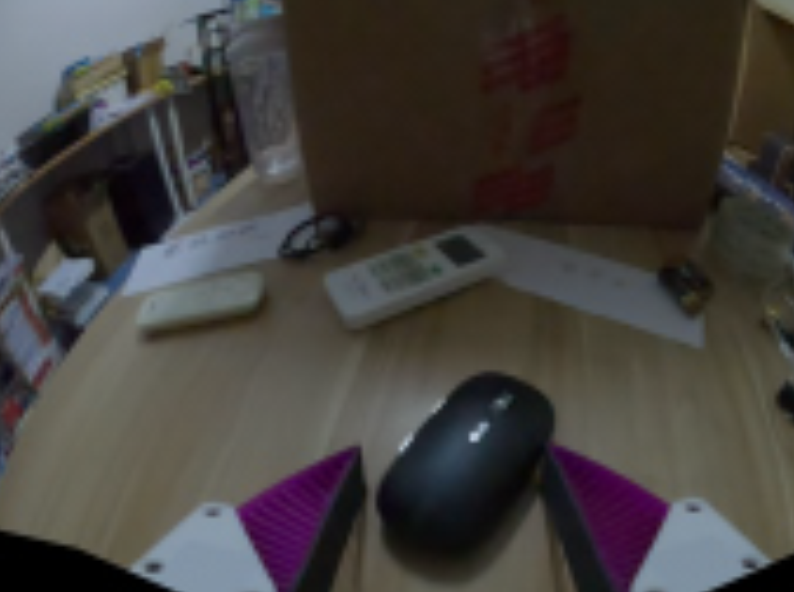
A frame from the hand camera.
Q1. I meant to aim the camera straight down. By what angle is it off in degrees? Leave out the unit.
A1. 51

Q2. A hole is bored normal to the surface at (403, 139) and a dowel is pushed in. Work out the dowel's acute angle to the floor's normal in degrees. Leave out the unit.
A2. 87

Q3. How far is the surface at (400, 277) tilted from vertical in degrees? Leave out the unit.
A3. 88

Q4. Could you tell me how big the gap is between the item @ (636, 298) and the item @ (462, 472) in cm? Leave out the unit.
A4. 10.9

